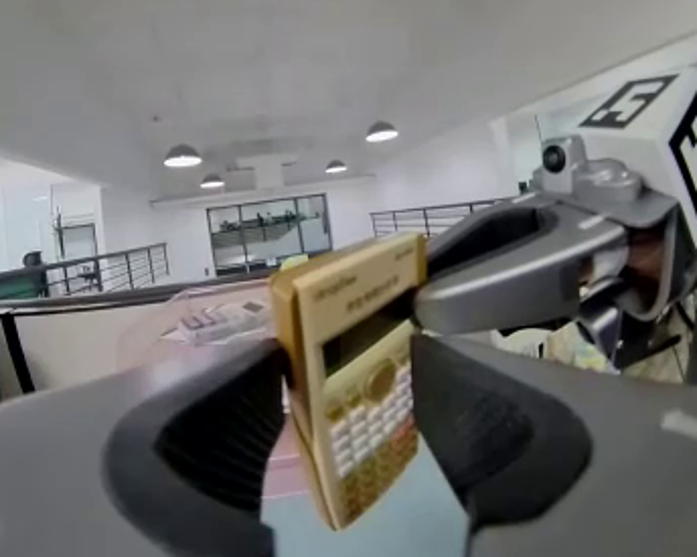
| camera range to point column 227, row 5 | 2.11 m. |
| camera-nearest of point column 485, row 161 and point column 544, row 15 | Point column 544, row 15. |
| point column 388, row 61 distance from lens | 3.55 m. |
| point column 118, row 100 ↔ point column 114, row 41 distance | 1.27 m. |
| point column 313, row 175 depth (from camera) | 7.03 m. |
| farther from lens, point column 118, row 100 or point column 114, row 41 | Point column 118, row 100. |
